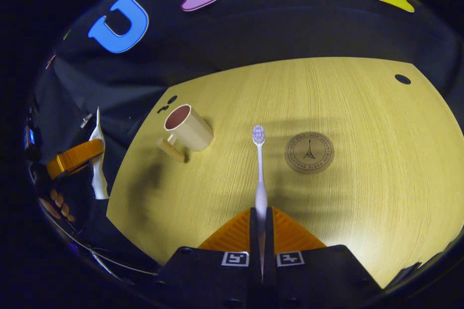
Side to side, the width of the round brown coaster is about 9.2 cm.
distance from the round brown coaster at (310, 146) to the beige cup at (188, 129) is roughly 24.7 cm
